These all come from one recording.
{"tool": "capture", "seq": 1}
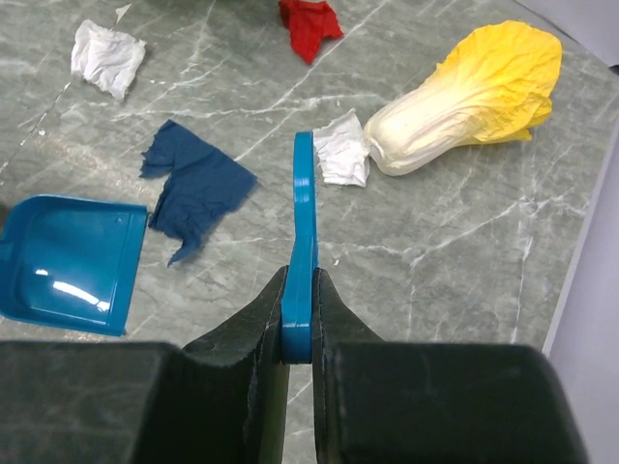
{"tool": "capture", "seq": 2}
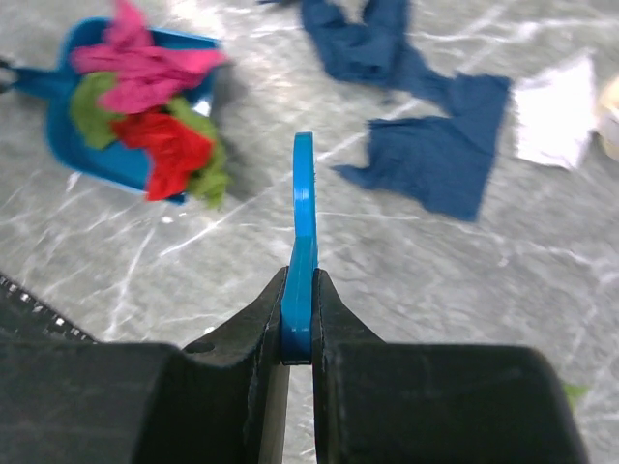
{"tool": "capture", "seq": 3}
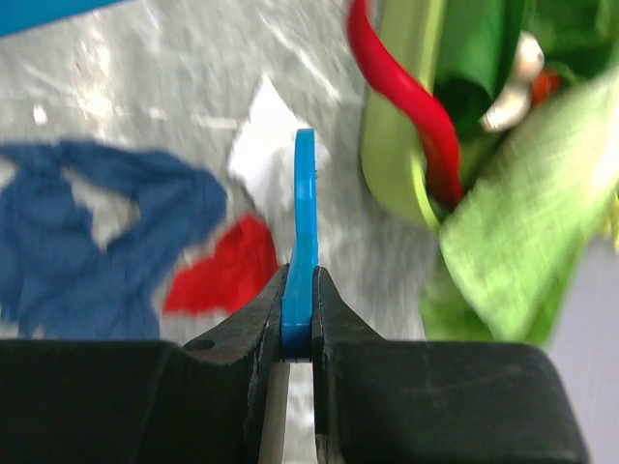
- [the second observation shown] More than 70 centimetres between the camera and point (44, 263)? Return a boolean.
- False
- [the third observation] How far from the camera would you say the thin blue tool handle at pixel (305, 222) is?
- It's roughly 15.1 centimetres from the lens.
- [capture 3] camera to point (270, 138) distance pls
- About 26.5 centimetres.
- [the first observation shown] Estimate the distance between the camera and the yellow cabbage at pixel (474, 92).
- Maybe 37.9 centimetres.
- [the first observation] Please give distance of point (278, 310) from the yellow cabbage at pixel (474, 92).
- The distance is about 36.5 centimetres.
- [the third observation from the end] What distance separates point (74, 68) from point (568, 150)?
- Approximately 58.9 centimetres.
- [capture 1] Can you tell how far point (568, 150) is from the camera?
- I'd say 49.1 centimetres.
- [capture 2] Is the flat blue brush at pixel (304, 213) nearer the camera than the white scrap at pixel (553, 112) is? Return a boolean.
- True
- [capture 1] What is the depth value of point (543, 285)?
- It's about 44.9 centimetres away.
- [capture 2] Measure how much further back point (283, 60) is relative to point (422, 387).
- The gap is 27.5 centimetres.
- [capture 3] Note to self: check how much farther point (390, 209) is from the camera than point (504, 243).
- I'd say 9.2 centimetres.
